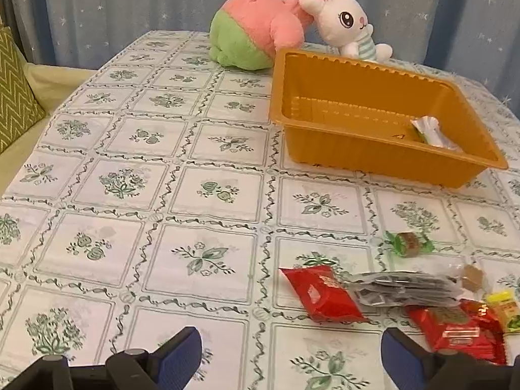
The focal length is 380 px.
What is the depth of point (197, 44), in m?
0.657
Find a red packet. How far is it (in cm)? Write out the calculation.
Pixel: (317, 288)
Opposite edges: (304, 306), (339, 284)
Apparent span = √((339 − 304)² + (306 − 284)²) = 41 px
Physical span ≈ 2.9 cm
Distance from the camera = focal length × physical span / apparent span = 380 × 2.9 / 41 = 26.9 cm
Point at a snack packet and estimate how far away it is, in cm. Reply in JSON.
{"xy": [502, 302], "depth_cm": 30.1}
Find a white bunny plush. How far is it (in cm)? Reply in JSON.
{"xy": [343, 24], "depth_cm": 53.3}
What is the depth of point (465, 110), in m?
0.453
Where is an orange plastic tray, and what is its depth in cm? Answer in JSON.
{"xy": [346, 113], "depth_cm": 50.1}
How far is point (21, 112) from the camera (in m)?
0.908
